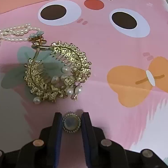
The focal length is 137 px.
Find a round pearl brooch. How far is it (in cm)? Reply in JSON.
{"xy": [71, 124], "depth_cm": 12.5}
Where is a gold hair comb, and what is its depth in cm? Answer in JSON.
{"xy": [81, 66], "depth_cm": 14.8}
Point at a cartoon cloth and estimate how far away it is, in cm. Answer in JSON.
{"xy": [127, 52], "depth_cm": 16.1}
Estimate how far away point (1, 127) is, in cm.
12.7
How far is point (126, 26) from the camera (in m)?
0.181
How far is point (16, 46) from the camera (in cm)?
17.0
